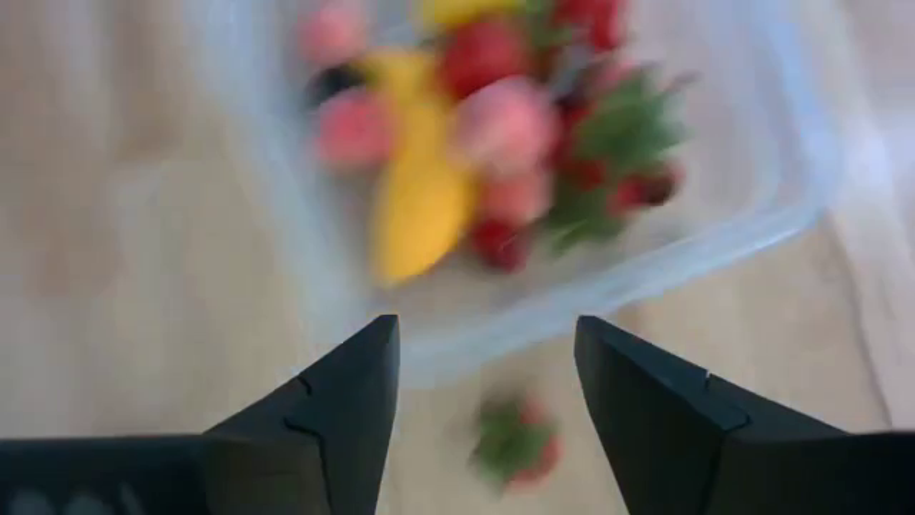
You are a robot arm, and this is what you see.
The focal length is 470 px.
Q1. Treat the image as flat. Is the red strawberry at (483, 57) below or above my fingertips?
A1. Above.

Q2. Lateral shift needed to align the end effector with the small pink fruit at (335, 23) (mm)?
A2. Left 59 mm.

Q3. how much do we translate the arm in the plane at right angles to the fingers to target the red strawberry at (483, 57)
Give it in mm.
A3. Left 1 mm, then up 64 mm.

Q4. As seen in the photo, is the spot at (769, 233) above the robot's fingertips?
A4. Yes.

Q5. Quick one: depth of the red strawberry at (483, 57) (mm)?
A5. 163 mm.

